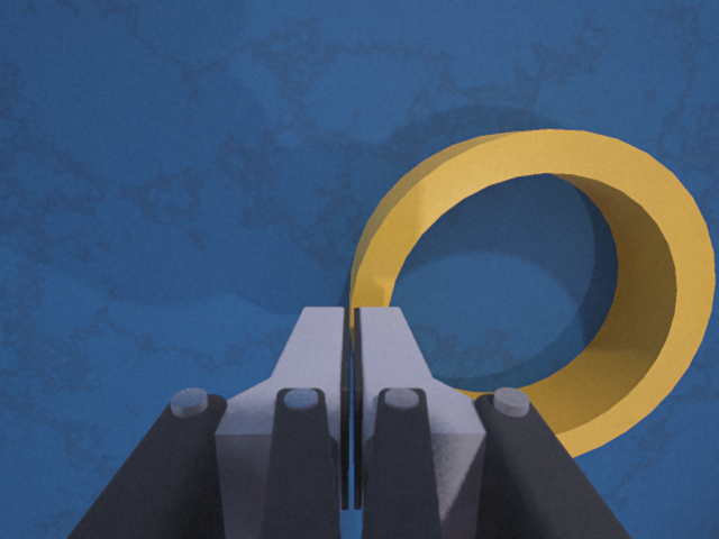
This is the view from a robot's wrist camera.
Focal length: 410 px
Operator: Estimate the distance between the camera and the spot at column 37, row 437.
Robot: 0.142 meters.
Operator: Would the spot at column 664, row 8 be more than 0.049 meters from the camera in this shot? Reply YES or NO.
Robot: YES.
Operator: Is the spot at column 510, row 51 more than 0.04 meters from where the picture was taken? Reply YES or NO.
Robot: YES.
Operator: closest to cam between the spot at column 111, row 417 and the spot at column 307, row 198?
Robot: The spot at column 307, row 198.
